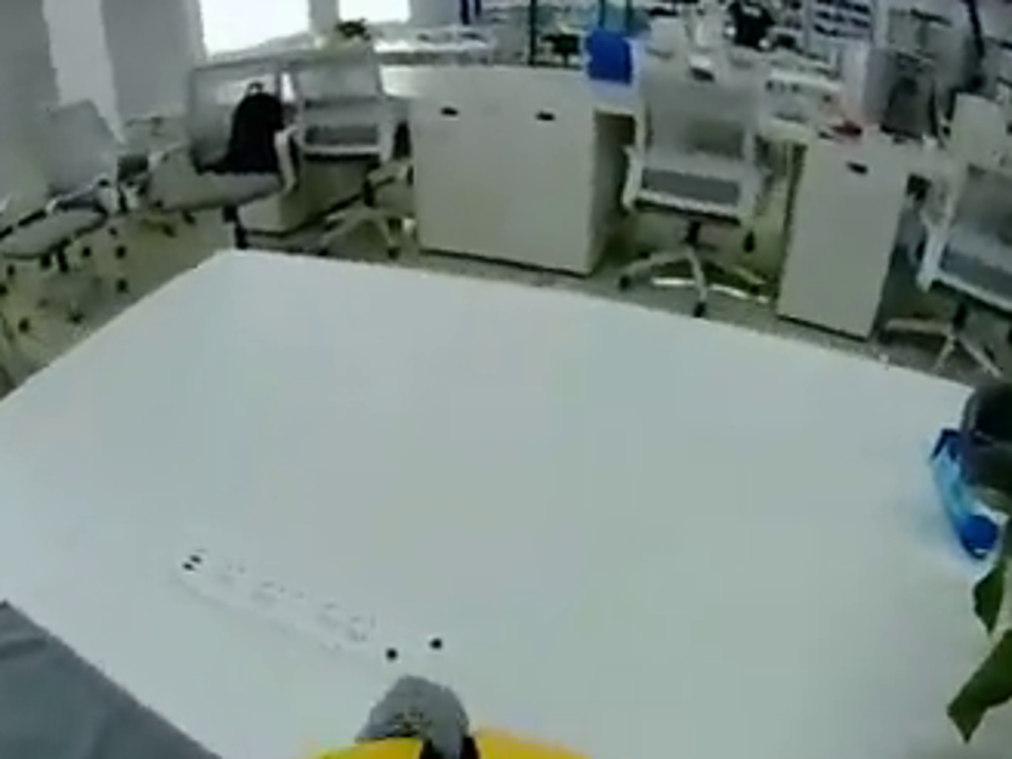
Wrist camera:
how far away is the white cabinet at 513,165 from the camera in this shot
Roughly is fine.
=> Roughly 242 centimetres
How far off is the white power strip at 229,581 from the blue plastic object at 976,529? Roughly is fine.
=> Roughly 69 centimetres
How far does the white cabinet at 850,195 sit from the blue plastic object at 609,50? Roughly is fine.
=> Roughly 143 centimetres
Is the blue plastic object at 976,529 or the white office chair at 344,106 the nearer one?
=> The blue plastic object
